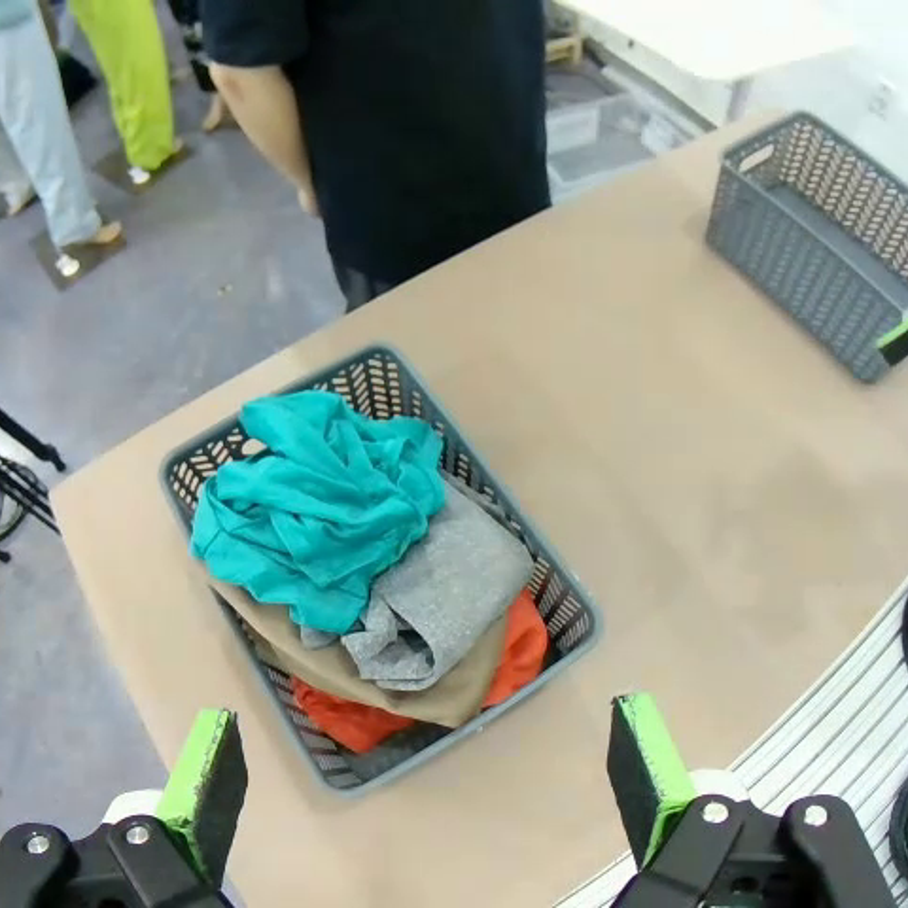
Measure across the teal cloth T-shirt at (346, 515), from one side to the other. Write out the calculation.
True size ≈ 11.7 cm
Edge pixels: (243, 461), (407, 547)
Size in the image = √((407 − 243)² + (547 − 461)²) = 185 px
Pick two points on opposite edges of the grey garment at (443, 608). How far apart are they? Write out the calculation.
True size ≈ 7.1 cm
Edge pixels: (389, 568), (479, 635)
Size in the image = √((479 − 389)² + (635 − 568)²) = 112 px
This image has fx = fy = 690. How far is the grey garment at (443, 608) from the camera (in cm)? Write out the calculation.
Distance from the camera = focal length × true size ÷ size in the image = 690 × 7.1 ÷ 112 = 43.7 cm
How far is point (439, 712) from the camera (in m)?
0.424
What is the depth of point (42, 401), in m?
1.799
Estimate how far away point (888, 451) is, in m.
0.601
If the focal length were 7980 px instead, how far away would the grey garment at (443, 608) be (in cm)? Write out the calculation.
Distance from the camera = focal length × true size ÷ size in the image = 7980 × 7.1 ÷ 112 = 505.9 cm
